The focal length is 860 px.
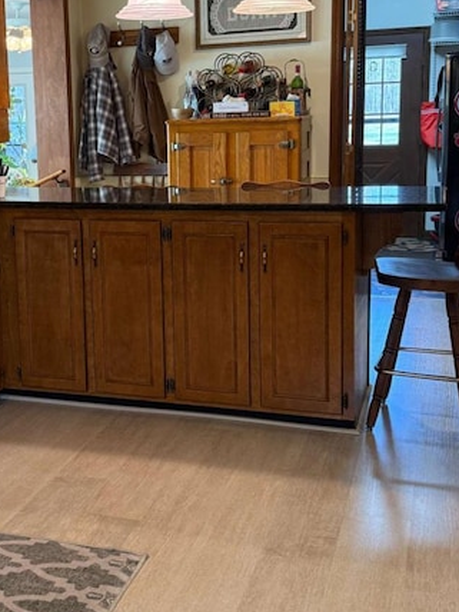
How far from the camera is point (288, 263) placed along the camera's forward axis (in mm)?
3418

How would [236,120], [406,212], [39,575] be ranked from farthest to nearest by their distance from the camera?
[236,120] > [406,212] > [39,575]

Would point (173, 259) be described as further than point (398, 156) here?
No

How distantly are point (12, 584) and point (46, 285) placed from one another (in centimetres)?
157

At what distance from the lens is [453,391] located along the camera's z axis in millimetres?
4083

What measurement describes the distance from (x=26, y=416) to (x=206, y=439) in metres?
0.83

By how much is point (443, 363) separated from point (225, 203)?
164cm

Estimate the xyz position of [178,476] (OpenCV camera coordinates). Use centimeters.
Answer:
(-19, 61, 315)

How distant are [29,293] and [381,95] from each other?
5.31 metres

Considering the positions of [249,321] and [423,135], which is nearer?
[249,321]

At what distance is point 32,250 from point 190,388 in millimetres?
915

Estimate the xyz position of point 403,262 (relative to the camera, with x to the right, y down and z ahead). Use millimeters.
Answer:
(736, -191, 3752)

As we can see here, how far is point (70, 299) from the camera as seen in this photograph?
3.71 meters

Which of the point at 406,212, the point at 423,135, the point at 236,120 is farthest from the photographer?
the point at 423,135

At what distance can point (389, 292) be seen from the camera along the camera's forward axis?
21.3 ft

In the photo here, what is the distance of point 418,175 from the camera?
8.11 metres

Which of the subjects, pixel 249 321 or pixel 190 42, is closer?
pixel 249 321

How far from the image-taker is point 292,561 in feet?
8.52

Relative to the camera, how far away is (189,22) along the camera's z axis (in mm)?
5780

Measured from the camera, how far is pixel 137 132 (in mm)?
5825

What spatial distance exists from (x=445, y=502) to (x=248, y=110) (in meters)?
3.10

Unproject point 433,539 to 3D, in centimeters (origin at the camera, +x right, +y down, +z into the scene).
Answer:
(61, 70, 274)

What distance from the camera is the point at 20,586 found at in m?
2.43
